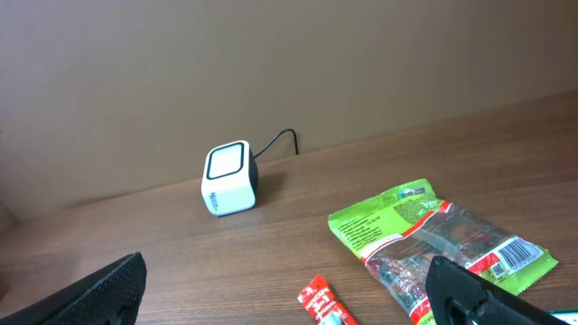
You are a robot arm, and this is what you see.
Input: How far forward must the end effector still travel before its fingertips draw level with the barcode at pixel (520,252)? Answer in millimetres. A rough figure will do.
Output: 128
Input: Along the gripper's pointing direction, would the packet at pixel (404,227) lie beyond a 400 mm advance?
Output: No
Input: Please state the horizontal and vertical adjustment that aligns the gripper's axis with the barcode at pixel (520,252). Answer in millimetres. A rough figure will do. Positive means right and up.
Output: (205, -106)
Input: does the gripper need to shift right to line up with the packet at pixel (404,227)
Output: Yes
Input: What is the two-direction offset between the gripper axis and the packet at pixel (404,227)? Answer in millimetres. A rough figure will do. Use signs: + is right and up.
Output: (127, -125)
